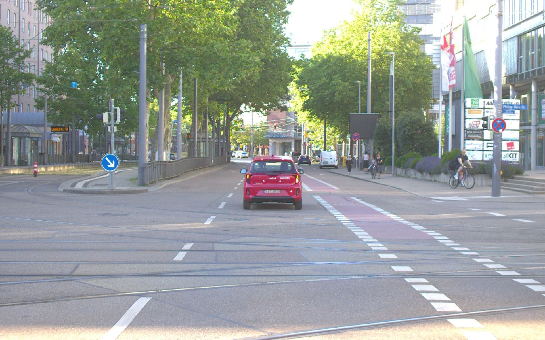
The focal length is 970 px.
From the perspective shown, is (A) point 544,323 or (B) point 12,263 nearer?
(A) point 544,323

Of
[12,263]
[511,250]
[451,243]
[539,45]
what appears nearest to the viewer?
[12,263]

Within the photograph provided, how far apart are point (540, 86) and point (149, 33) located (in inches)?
1286

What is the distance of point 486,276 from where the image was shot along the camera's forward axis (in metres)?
12.7

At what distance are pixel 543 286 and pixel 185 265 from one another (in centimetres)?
477

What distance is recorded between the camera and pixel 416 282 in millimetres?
11901

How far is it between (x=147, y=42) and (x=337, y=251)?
95.9 ft

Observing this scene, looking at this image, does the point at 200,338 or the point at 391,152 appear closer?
the point at 200,338

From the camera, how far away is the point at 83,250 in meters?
15.2

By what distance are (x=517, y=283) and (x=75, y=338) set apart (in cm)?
598

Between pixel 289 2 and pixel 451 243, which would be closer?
pixel 451 243

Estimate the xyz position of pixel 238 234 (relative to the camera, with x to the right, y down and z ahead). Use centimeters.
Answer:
(-62, 129, 1861)

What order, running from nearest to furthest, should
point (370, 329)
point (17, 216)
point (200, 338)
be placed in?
point (200, 338)
point (370, 329)
point (17, 216)

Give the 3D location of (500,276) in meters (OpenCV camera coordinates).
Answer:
(2.99, 1.43, 12.67)

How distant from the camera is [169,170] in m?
45.4

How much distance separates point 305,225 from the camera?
21.0 metres

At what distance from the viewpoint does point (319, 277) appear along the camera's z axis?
12.3 meters

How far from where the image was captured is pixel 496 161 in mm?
46072

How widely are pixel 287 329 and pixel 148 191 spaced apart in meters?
26.9

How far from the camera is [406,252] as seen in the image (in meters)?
15.6

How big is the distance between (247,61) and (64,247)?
2787cm

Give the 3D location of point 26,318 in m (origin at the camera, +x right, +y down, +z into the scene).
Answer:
(-2.28, 1.41, 9.08)

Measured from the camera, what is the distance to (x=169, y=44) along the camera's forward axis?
154 feet
